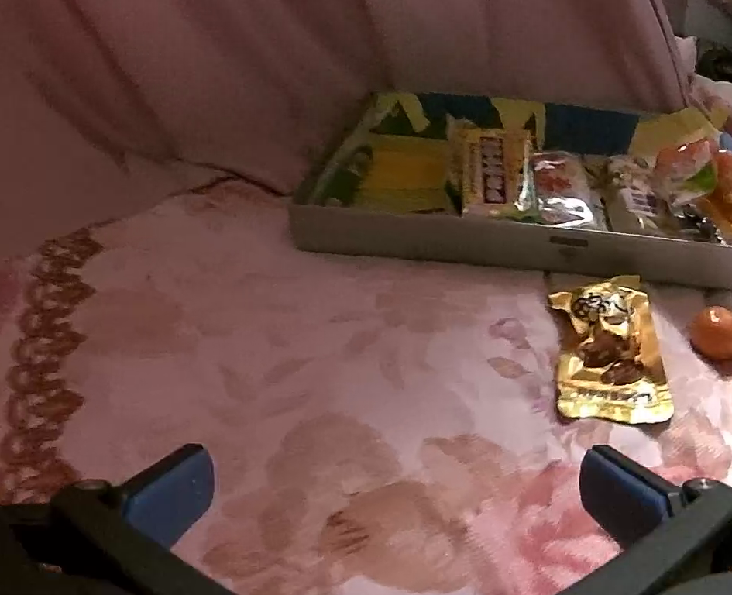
Is the distance from the camera to the spot at [489, 249] smaller than the distance from the camera to the spot at [178, 572]?
Answer:
No.
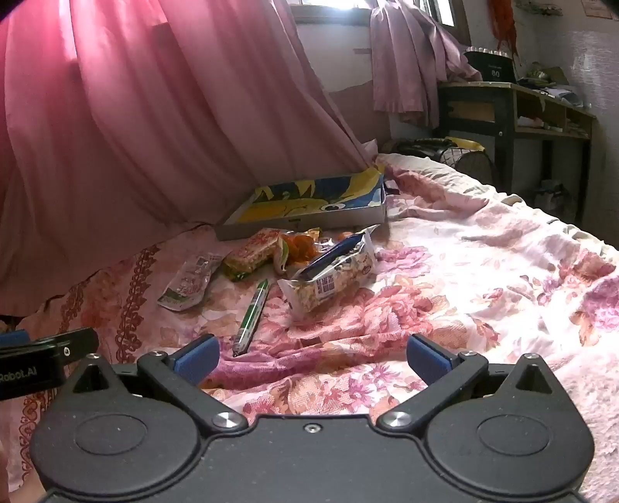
Is the distance from the camera to the spot at [245, 408] smaller than the distance from the camera to the spot at [471, 73]?
Answer:
Yes.
